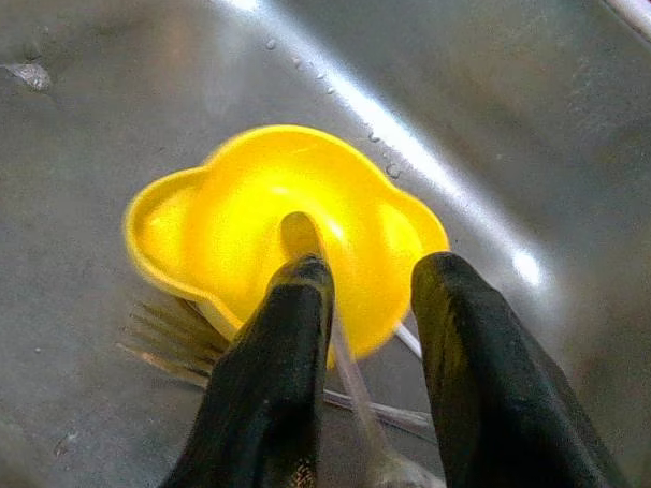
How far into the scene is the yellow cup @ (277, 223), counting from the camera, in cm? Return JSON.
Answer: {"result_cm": 20.1}
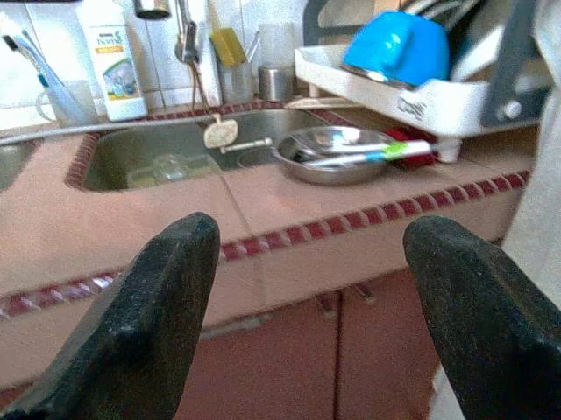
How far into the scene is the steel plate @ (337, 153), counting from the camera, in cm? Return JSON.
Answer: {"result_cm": 41.6}
